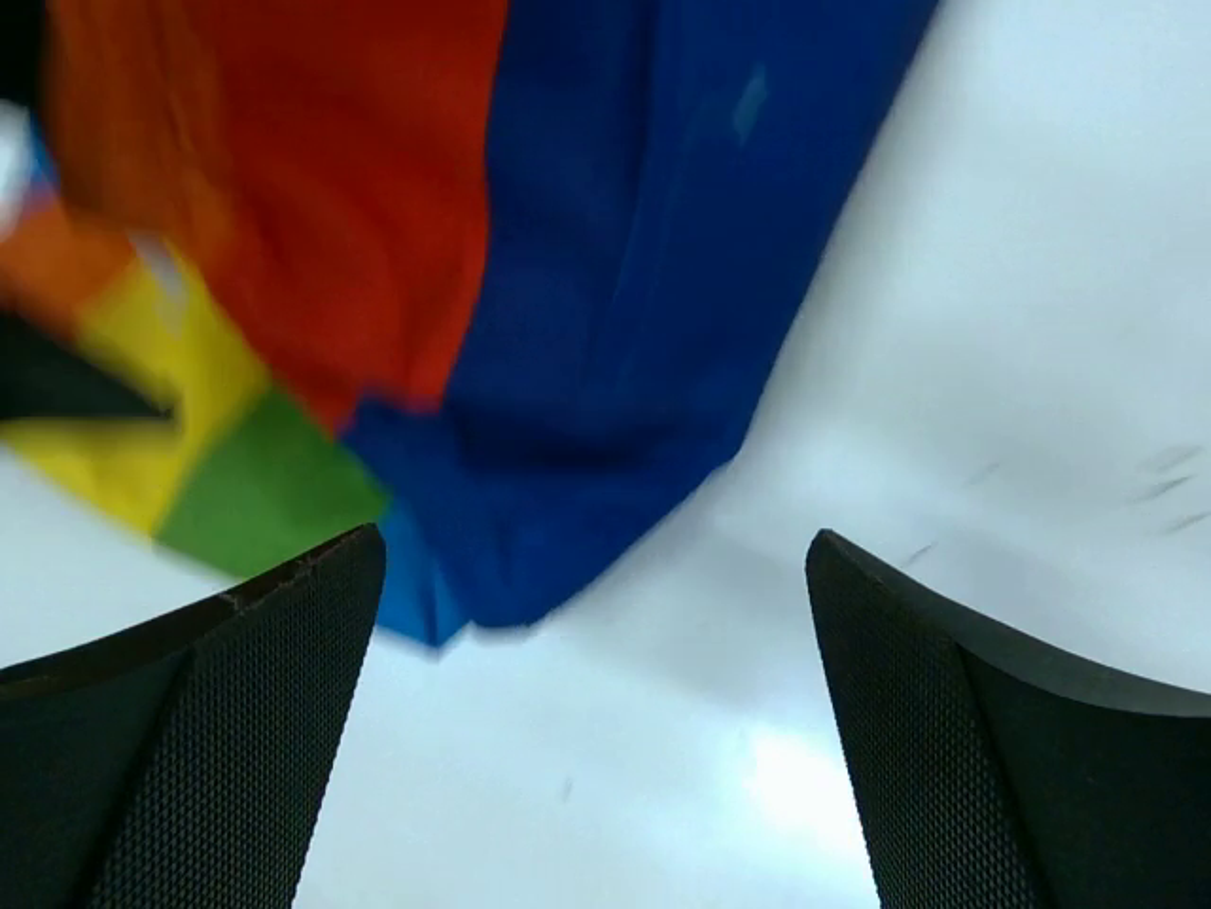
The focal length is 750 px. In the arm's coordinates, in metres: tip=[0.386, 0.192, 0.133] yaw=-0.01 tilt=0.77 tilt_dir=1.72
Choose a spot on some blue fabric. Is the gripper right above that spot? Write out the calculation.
Blue fabric: at (615, 358)
Where the gripper would land: (644, 481)
Gap right in the image: about -0.006 m
Gap up in the image: about 0.037 m
Image right, in the arm's axes = (cos(yaw), sin(yaw)) = (cos(-0.01), sin(-0.01)) = (1.000, -0.010)
Image up, in the arm's axes = (-sin(yaw), cos(yaw)) = (0.010, 1.000)
Move = gap right * image right + gap up * image up = -0.006 * (1.000, -0.010) + 0.037 * (0.010, 1.000) = (-0.006, 0.037) m
Target = tip + move = (0.386, 0.192) + (-0.006, 0.037) = (0.380, 0.229) m
Distance to move = sqrt((-0.006)^2 + 0.037^2) = 0.037 m
Lined up (within 0.02 m)? 0.037 >= 0.02, so no
